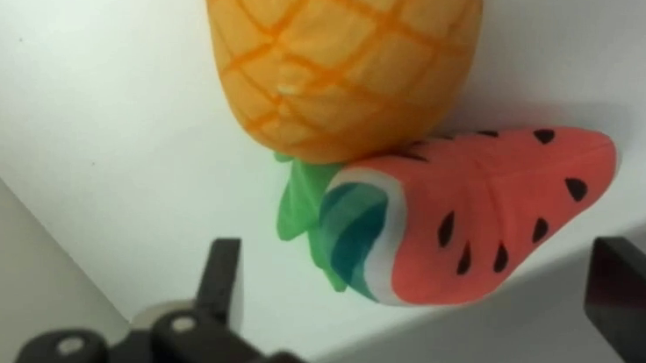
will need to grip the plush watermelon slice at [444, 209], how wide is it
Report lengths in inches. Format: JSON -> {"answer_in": 2.1}
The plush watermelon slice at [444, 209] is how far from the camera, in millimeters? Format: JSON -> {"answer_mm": 192}
